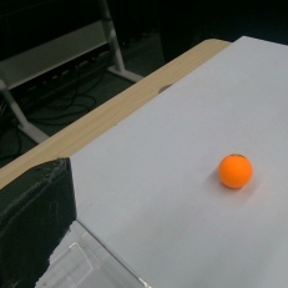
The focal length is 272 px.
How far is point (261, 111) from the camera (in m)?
0.441
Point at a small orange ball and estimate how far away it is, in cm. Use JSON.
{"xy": [236, 171], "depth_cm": 31.1}
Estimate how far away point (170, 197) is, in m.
0.339
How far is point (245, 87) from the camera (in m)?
0.493
